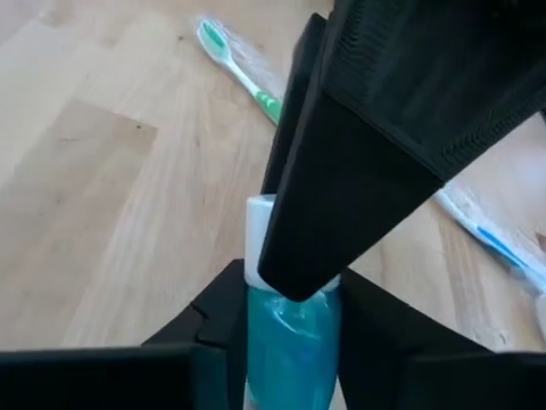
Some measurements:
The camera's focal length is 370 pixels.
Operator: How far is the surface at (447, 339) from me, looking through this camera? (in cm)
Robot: That's 6.3 centimetres.
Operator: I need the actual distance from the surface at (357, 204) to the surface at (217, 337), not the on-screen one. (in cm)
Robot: Estimated: 3.3 centimetres.
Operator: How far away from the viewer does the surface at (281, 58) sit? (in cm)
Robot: It's about 28.6 centimetres away.
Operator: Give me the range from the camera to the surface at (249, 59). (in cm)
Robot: Depth: 26.5 centimetres.
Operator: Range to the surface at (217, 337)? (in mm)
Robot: The surface at (217, 337) sits about 62 millimetres away.
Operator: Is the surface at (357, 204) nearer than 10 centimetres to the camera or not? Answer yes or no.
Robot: yes
